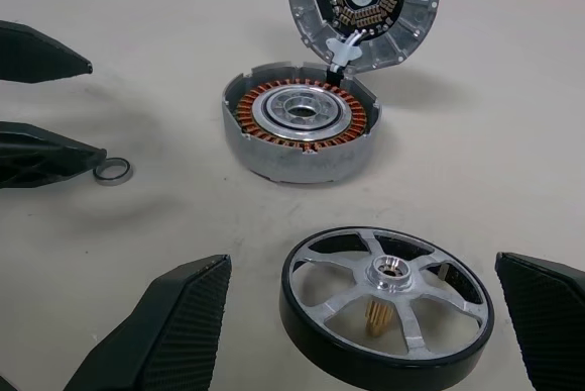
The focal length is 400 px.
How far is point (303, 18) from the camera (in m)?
0.250
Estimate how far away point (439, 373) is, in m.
0.130
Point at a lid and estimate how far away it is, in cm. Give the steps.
Location: (364, 25)
Edge pixels: (298, 26), (431, 26)
Apparent size = 431 - 298 = 133 px
True size ≈ 8.2 cm
Depth = focal length * true size / apparent size = 400 * 8.2 / 133 = 24.7 cm
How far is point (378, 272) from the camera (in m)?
0.155
